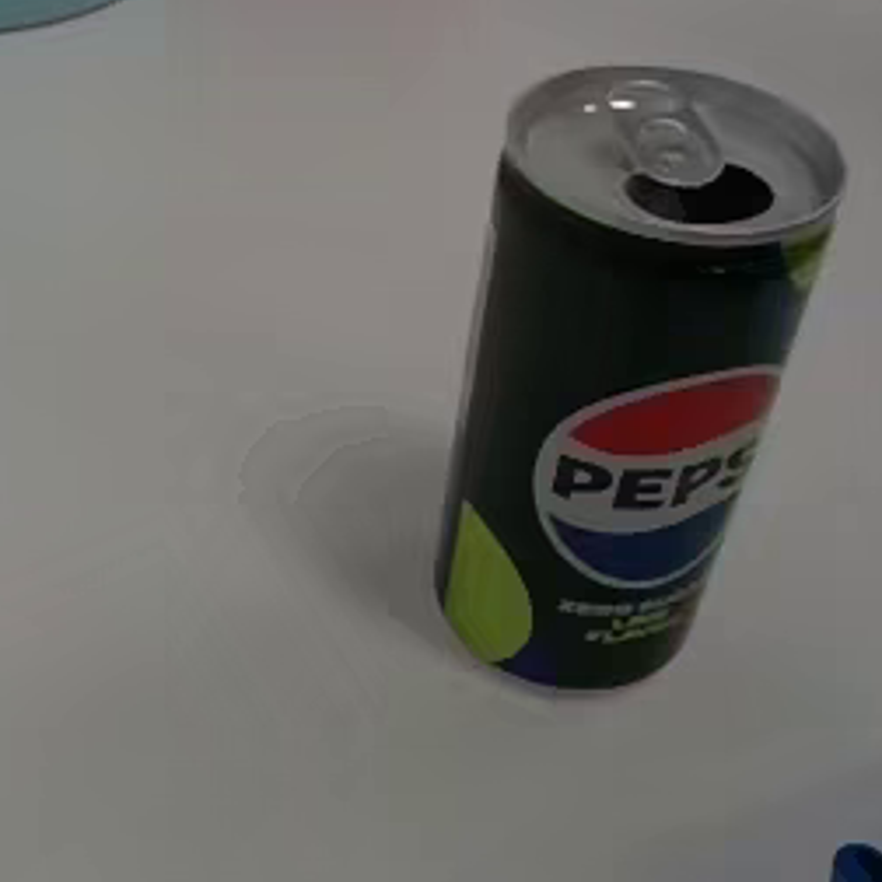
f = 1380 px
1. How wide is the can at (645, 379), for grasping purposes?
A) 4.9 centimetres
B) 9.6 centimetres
A) 4.9 centimetres
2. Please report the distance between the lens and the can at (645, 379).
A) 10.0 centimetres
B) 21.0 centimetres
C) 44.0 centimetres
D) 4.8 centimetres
B) 21.0 centimetres
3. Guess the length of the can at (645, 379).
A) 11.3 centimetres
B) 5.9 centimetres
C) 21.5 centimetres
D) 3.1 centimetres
A) 11.3 centimetres
